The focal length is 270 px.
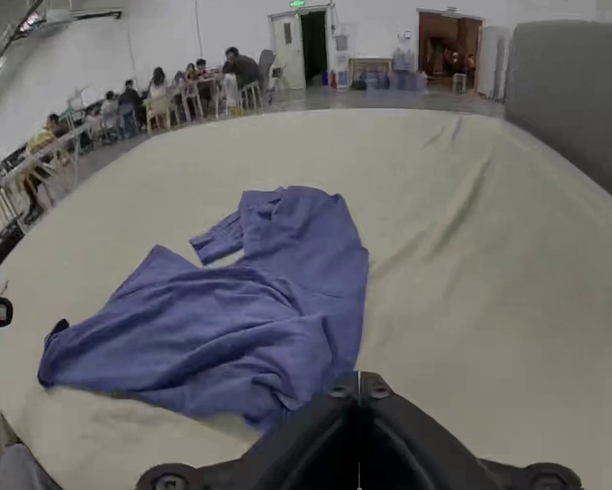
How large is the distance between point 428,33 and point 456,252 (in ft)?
23.785

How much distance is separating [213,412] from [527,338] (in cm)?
33.8

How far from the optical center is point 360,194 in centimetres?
49.7

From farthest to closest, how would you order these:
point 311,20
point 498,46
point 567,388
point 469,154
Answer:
point 311,20 > point 498,46 > point 469,154 > point 567,388

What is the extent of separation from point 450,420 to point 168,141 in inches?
59.42

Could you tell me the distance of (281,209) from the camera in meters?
0.465

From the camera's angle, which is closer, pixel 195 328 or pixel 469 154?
pixel 195 328

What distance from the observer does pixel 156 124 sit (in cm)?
487.4

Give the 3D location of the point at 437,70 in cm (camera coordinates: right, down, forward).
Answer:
(305.5, -444.2, 534.7)

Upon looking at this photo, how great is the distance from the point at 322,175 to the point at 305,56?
6847 millimetres

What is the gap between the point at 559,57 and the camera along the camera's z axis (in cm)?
48.8

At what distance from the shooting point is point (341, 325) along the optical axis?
0.913ft

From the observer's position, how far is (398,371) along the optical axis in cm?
22.9

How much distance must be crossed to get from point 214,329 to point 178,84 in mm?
6012

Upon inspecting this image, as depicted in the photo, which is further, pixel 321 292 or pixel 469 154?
pixel 469 154

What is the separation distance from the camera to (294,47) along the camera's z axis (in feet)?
18.016

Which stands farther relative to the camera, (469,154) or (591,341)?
(469,154)

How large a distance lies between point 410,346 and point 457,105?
5196mm

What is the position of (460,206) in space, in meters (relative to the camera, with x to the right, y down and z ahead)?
(0.267, -0.070, 0.422)

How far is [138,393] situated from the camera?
0.247m

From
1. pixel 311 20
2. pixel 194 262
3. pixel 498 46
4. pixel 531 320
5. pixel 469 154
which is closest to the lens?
pixel 531 320

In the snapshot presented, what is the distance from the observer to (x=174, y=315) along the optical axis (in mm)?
318

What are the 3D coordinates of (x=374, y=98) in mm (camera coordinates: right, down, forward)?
(1156, -2715, 4459)
